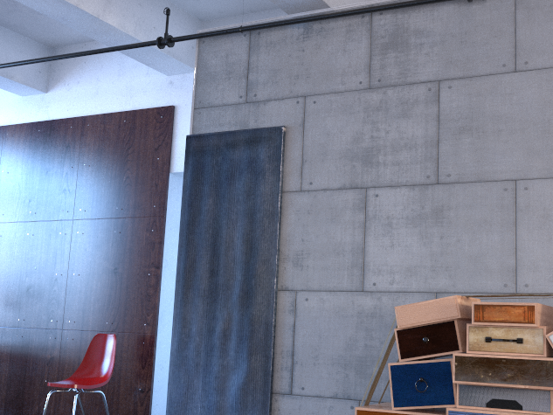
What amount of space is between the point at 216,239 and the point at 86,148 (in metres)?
2.84

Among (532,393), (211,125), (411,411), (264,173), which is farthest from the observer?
(211,125)

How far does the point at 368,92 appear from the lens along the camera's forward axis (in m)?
5.30

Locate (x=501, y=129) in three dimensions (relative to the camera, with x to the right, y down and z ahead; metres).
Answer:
(1.41, -0.49, 4.78)

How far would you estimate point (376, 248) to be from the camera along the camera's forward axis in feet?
16.7

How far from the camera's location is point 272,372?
17.4ft

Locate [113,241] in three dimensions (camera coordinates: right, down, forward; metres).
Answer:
(-1.57, 0.33, 7.58)

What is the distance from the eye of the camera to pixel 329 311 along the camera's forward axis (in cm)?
518

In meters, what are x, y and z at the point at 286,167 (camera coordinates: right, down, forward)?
(0.07, -0.29, 5.54)

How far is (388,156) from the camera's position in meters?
5.15

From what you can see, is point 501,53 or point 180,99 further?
point 180,99

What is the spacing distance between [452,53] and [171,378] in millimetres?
3034

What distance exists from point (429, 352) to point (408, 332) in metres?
0.16

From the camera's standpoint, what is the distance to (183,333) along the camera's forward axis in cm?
569

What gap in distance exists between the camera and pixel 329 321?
517cm

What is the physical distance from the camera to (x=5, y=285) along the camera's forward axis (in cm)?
821

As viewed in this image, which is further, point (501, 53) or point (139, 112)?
point (139, 112)

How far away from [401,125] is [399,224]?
67 cm

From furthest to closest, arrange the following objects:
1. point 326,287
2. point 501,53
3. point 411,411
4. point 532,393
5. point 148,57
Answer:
1. point 148,57
2. point 326,287
3. point 501,53
4. point 411,411
5. point 532,393

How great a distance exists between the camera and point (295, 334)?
5280 millimetres

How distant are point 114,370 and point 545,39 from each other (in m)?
4.83

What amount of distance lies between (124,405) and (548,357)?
4.54 meters

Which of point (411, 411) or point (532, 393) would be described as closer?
point (532, 393)
